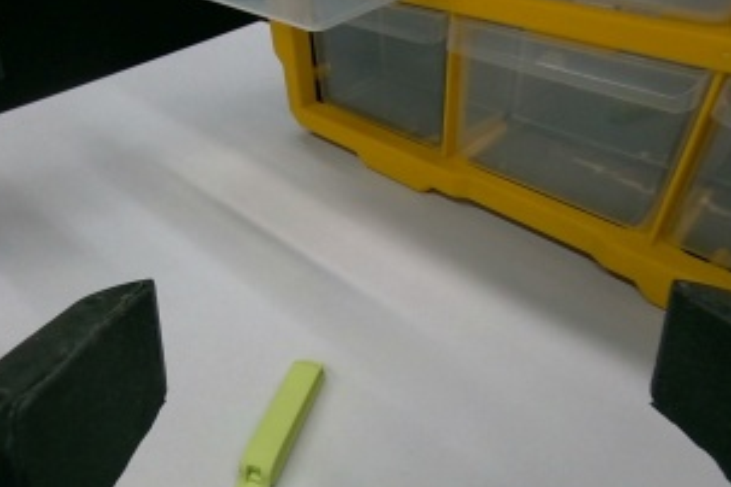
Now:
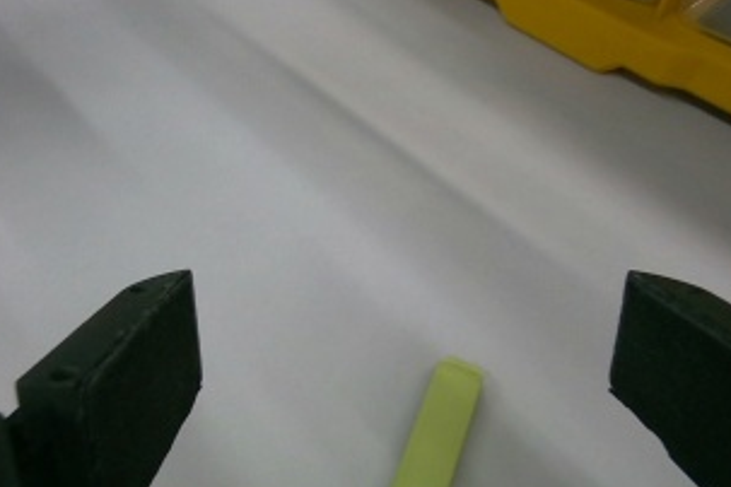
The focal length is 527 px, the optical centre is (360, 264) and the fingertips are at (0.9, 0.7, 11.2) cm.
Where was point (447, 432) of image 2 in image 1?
[295, 394]
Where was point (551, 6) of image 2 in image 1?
[386, 154]
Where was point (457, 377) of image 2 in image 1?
[304, 367]
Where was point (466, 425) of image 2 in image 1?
[308, 390]
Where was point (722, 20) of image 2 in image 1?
[482, 158]
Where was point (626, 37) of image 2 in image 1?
[428, 170]
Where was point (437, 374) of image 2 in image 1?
[293, 367]
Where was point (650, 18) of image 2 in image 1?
[440, 158]
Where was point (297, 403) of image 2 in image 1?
[208, 396]
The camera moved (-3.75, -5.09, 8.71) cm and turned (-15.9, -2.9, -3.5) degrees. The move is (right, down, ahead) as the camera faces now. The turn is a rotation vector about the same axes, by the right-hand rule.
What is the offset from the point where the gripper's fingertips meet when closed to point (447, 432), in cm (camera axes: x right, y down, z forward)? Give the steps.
Match in image 1: (295, 394)
Lens distortion: small
Without the rotation = (295, 394) rotated by (15.9, 2.9, 3.5) degrees = (320, 242)
Shift in y = 242 - 432 = -190 px
Pixels from centre = 242 - 264 = -22 px
Depth = (focal length · move down - pixels from centre · move ahead) / shift = (527 · (-5.09) - (-22) · 8.71) / (-190) = (-2682.43 - (-191.62)) / (-190) = -2490.81 / (-190) = 13.1 cm
Right of the camera = (x - centre x) · depth / focal length = (447 - 360) · 13.1 / 527 = 2.2 cm
Down from the camera = (y - centre y) · depth / focal length = (432 - 264) · 13.1 / 527 = 4.2 cm
Offset = (right, down, depth) - fingertips = (2.2, 4.2, 13.1) - (0.9, 0.7, 11.2) = (1.3, 3.5, 1.9) cm
Between the fingers? no
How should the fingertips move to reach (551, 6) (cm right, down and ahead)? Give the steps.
Match in image 1: (386, 154)
Lens distortion: small
Without the rotation = (386, 154) rotated by (15.9, 2.9, 3.5) degrees = (429, -10)
Shift in x = 429 - 551 = -122 px
Pixels from centre = 429 - 360 = 69 px
Depth = (focal length · move right - pixels from centre · move ahead) / shift = (527 · (-3.75) - 69 · 8.71) / (-122) = (-1976.25 - 600.99) / (-122) = -2577.24 / (-122) = 21.1 cm
Right of the camera ≈ 7.7 cm
Down from the camera ≈ -10.5 cm
Offset = (right, down, depth) - fingertips = (7.7, -10.5, 21.1) - (0.9, 0.7, 11.2) = (6.8, -11.2, 9.9) cm
Between the fingers? no
